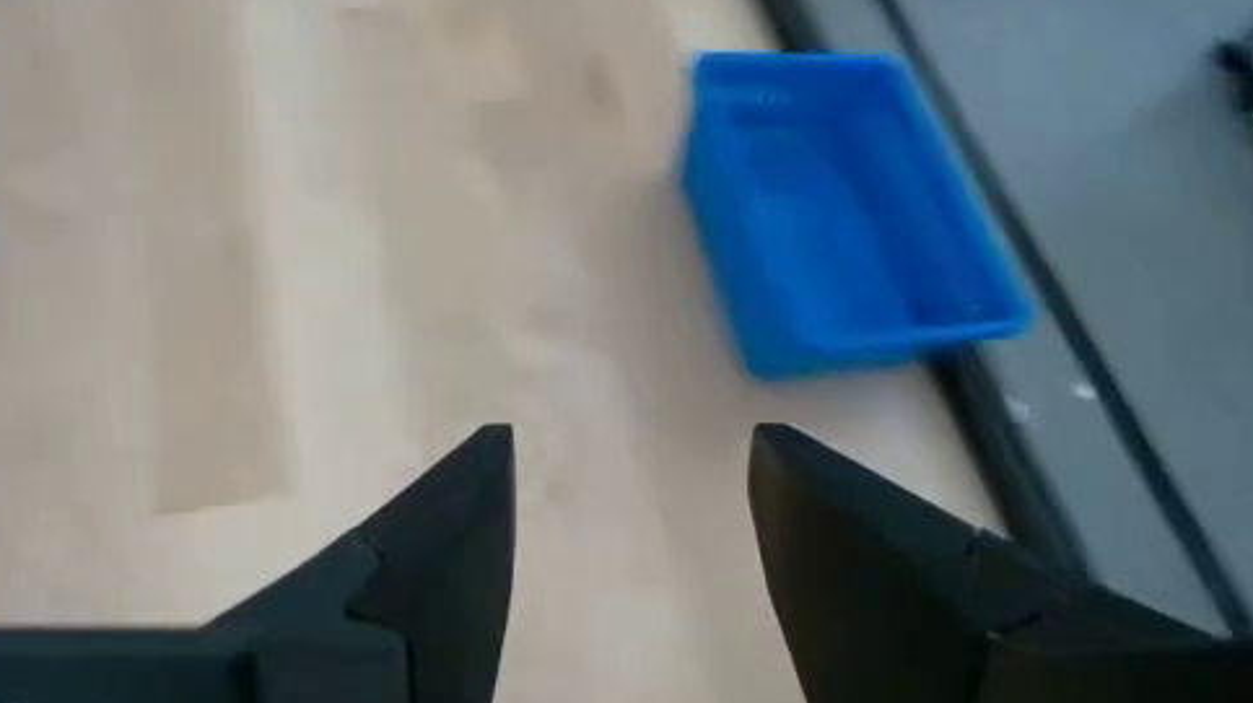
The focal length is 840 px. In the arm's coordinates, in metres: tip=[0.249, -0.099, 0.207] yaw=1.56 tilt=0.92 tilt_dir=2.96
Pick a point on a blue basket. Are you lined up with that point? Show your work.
Blue basket: at (867, 281)
Where the gripper would land if lowered straight down: (440, 679)
Gap right in the picture ≈ 0.193 m
Gap up in the picture ≈ 0.185 m
Picture right, in the arm's axes = (cos(yaw), sin(yaw)) = (cos(1.56), sin(1.56)) = (0.011, 1.000)
Picture up, in the arm's axes = (-sin(yaw), cos(yaw)) = (-1.000, 0.011)
Move = gap right × picture right + gap up × picture up = 0.193 × (0.011, 1.000) + 0.185 × (-1.000, 0.011) = (-0.183, 0.195) m
New position = tip + move = (0.249, -0.099) + (-0.183, 0.195) = (0.066, 0.096) m
Length of the move = √((-0.183)² + 0.195²) = 0.267 m
Lined up (within 0.02 m)? 0.267 ≥ 0.02, so no
